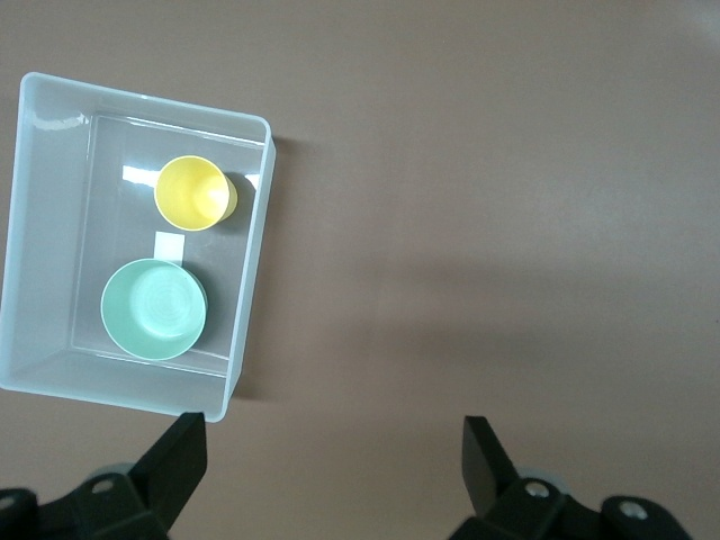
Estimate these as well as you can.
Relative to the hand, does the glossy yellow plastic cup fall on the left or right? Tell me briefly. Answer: Left, that's it.
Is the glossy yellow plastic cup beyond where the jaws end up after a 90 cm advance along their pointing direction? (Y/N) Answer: N.
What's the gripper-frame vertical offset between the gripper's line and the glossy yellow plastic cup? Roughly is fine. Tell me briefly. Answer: Roughly 12 cm up.
